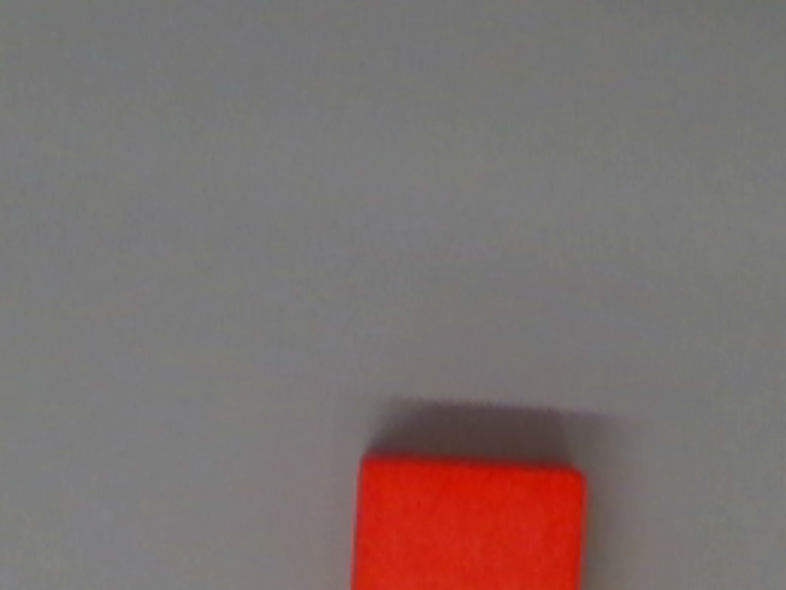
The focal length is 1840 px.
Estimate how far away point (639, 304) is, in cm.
37.7
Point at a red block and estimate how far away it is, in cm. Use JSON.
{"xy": [467, 543], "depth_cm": 35.9}
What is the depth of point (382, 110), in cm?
37.4
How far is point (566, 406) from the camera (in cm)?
37.8
